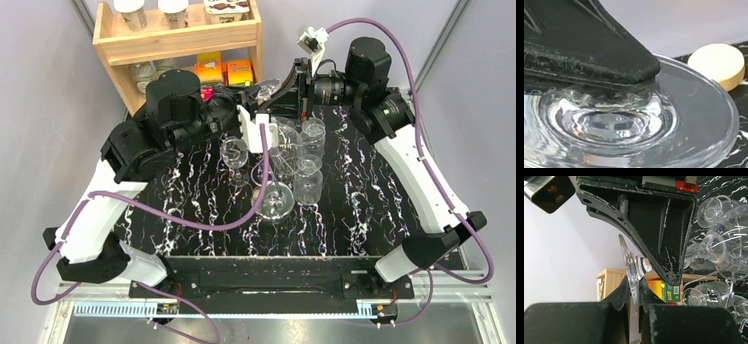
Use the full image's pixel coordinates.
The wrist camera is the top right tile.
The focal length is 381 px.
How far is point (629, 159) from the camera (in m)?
0.09
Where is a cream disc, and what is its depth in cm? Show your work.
Location: (718, 65)
Edges: (699, 48), (743, 77)
Size in pixels = √((743 - 699)² + (77 - 48)²) = 53 px
Real size ≈ 10.6 cm
Depth = focal length × real size / size in pixels = 381 × 10.6 / 53 = 76.2 cm
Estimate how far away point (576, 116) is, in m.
0.10
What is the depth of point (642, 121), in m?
0.10
